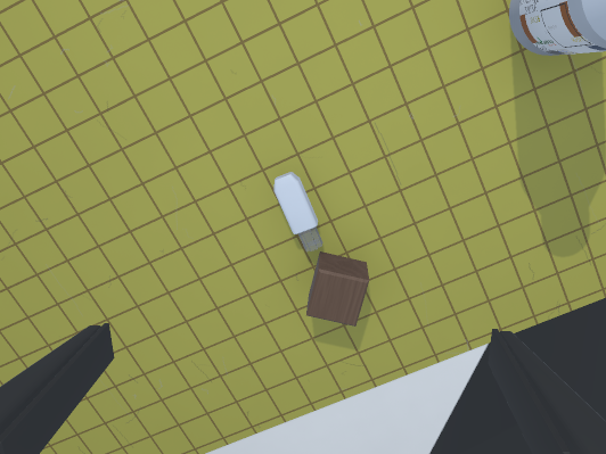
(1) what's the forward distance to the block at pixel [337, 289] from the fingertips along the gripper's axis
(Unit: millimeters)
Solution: about 146 millimeters
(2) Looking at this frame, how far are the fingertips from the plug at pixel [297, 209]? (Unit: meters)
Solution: about 0.165 meters
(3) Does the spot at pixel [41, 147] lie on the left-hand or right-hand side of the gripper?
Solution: left
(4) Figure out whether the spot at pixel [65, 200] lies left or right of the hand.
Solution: left
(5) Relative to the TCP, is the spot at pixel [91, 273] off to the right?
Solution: nope
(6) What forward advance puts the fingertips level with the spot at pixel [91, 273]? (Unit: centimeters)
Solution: about 17.3 centimeters
